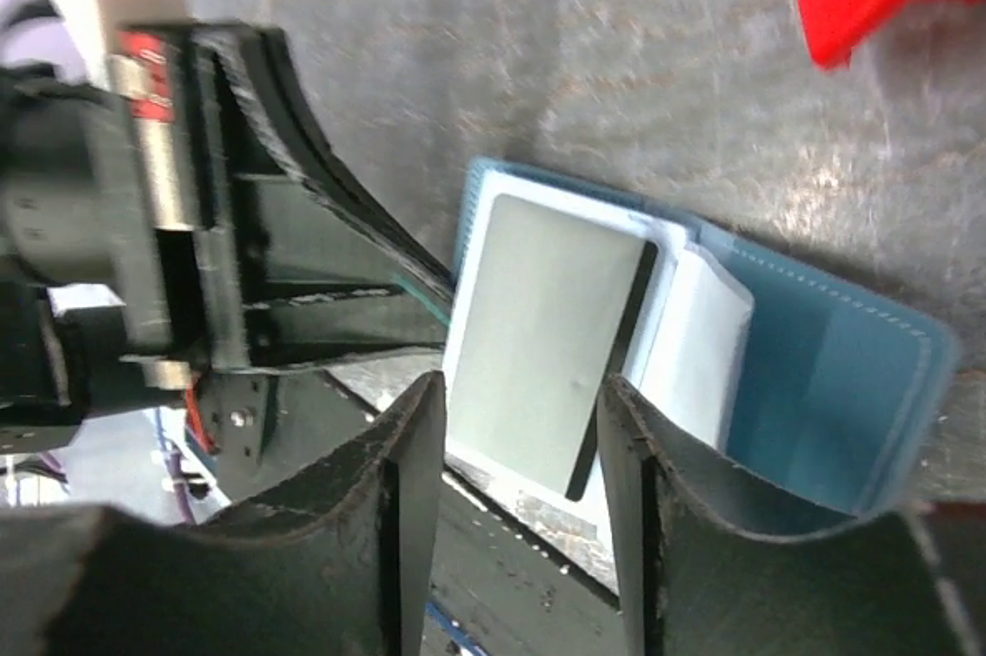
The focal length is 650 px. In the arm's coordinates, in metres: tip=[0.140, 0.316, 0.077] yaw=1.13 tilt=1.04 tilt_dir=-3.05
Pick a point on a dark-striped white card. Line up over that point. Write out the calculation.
Dark-striped white card: pixel (536, 341)
Spot straight below the gripper: (631, 367)
Offset right in the picture ≈ -0.029 m
Offset up in the picture ≈ 0.006 m
Picture right, in the arm's axes = (cos(yaw), sin(yaw)) = (cos(1.13), sin(1.13)) = (0.427, 0.904)
Picture up, in the arm's axes = (-sin(yaw), cos(yaw)) = (-0.904, 0.427)
Move = offset right × picture right + offset up × picture up = -0.029 × (0.427, 0.904) + 0.006 × (-0.904, 0.427) = (-0.018, -0.024) m
New position = tip + move = (0.140, 0.316) + (-0.018, -0.024) = (0.122, 0.292) m
Length of the move = √((-0.018)² + (-0.024)²) = 0.030 m
Lined up already (within 0.02 m)? 0.030 ≥ 0.02, so no
